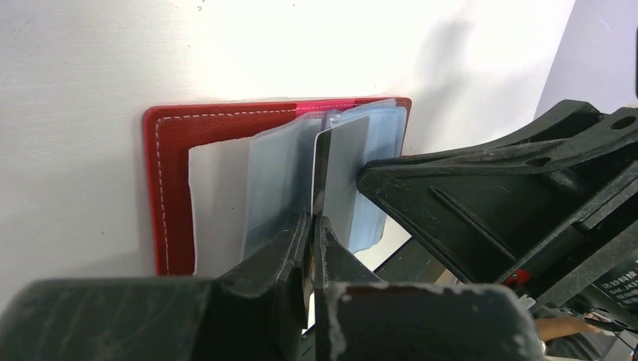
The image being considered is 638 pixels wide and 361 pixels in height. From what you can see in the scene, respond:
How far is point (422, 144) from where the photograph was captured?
254mm

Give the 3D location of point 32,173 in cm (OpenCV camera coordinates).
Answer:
(-7.1, -0.3, 7.8)

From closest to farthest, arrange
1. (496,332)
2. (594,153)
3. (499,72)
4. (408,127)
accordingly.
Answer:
(496,332)
(594,153)
(408,127)
(499,72)

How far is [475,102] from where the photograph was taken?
317mm

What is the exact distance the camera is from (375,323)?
0.031 m

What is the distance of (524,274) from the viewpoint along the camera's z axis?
0.152 m

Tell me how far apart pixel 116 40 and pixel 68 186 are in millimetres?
40

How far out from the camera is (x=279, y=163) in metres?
0.131

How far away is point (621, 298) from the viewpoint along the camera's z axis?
0.152 meters

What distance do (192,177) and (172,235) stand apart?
0.070 feet

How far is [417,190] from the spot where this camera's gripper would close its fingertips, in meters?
0.055

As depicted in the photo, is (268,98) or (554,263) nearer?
(268,98)

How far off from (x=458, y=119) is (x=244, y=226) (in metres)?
0.239

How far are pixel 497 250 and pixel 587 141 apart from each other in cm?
6.1

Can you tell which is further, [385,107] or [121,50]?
[385,107]

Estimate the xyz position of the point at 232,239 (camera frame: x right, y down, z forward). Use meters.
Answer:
(-0.037, 0.022, 0.133)

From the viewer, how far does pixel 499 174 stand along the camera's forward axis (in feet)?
0.479

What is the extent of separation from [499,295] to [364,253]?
216 millimetres

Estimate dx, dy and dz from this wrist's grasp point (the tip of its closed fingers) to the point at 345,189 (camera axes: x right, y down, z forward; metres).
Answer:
(0.016, -0.014, 0.021)

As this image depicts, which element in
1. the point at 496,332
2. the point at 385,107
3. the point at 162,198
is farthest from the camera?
the point at 385,107

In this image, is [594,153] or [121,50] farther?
[594,153]

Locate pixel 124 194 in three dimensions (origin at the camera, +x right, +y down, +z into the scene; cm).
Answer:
(-5.9, 0.3, 9.6)

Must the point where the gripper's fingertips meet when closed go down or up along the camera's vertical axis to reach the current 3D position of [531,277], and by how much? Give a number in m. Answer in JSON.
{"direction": "down", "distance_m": 0.027}

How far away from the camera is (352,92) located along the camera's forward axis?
0.163 meters

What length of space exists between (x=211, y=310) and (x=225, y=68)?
92 mm

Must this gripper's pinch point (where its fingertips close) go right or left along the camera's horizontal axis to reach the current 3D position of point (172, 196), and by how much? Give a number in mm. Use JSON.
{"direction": "left", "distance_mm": 45}

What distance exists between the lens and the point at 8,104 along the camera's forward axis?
2.80 inches
